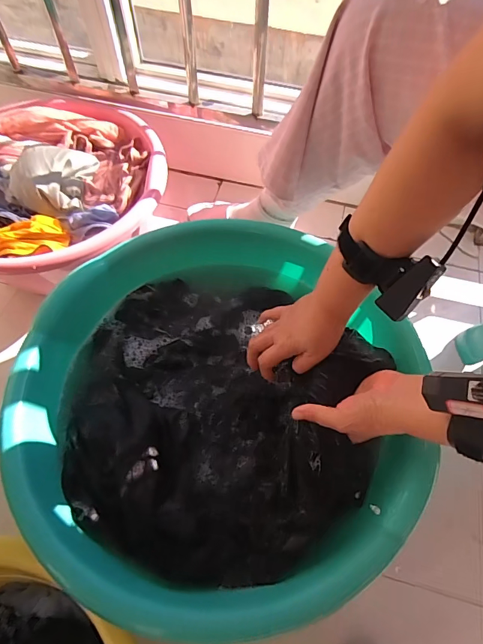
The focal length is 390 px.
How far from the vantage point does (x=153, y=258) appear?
0.610 m

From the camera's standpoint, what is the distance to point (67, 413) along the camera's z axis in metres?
0.540

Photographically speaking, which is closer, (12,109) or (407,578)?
(407,578)

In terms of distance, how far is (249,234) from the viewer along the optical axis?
0.615 metres

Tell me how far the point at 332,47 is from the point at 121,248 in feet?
1.220

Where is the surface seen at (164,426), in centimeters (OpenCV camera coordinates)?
(-10.0, 13.5, 49.8)

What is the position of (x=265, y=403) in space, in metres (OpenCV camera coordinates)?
(0.034, 0.115, 0.542)

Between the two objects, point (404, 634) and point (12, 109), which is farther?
point (12, 109)

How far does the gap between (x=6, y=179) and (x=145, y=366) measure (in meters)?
0.467

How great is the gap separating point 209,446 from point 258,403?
0.089m

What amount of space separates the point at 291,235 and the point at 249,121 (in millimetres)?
310

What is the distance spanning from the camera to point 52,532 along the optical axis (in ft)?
1.322

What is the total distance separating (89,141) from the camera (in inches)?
29.57

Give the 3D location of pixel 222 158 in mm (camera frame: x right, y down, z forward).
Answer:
(-43, -370, 880)

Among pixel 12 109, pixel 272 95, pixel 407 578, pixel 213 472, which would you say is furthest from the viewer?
pixel 272 95

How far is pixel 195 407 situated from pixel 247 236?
0.911 feet

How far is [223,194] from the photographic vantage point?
92.9 cm

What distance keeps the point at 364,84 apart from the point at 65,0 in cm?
118.7

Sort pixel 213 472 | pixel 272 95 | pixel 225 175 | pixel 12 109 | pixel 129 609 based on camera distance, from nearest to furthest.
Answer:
pixel 129 609, pixel 213 472, pixel 12 109, pixel 272 95, pixel 225 175

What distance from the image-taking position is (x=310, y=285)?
64.4cm

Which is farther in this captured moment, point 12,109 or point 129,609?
point 12,109

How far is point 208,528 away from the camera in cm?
44.0

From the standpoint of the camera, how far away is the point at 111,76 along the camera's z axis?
0.871 meters
